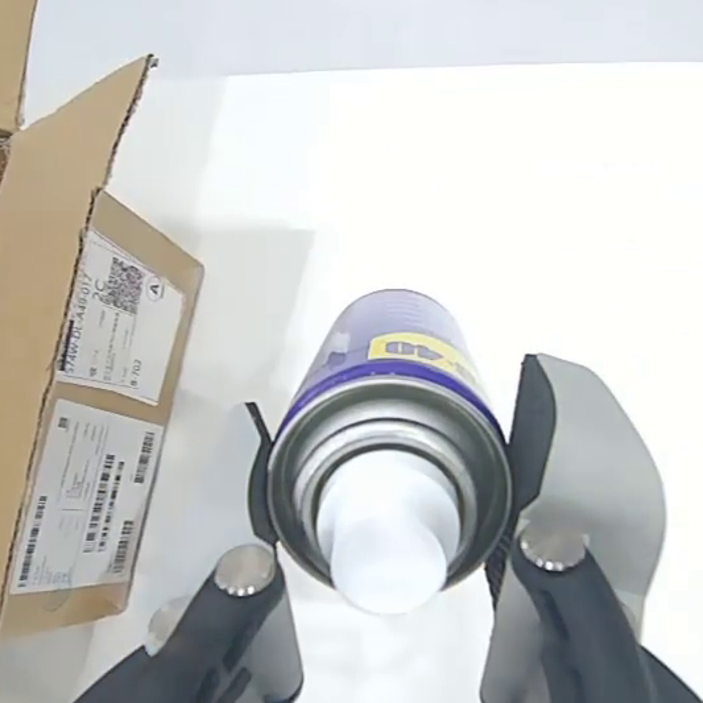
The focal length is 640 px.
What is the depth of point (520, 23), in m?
1.11
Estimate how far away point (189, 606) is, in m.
0.09
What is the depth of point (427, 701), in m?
0.35
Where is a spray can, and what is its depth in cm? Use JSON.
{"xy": [391, 479], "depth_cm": 9.8}
